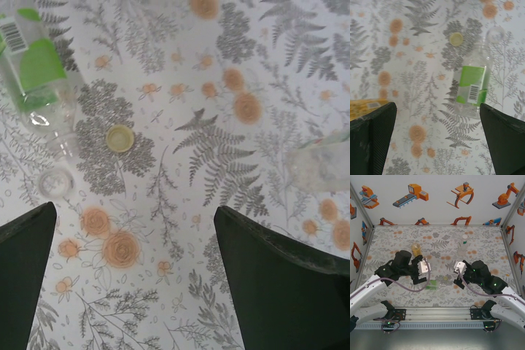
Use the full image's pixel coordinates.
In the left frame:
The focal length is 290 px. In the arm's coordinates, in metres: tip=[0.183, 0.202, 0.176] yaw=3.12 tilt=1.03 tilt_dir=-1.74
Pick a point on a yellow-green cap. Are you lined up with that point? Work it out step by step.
Yellow-green cap: at (119, 138)
Spot straight below the gripper: (100, 213)
Gap right in the picture ≈ 0.020 m
Gap up in the picture ≈ 0.084 m
Picture right, in the arm's axes = (cos(yaw), sin(yaw)) = (cos(3.12), sin(3.12)) = (-1.000, 0.022)
Picture up, in the arm's axes = (-sin(yaw), cos(yaw)) = (-0.022, -1.000)
Move = gap right × picture right + gap up × picture up = 0.020 × (-1.000, 0.022) + 0.084 × (-0.022, -1.000) = (-0.022, -0.084) m
New position = tip + move = (0.183, 0.202) + (-0.022, -0.084) = (0.161, 0.118) m
Distance to move = √((-0.022)² + (-0.084)²) = 0.087 m
Lined up (within 0.02 m)? 0.087 ≥ 0.02, so no
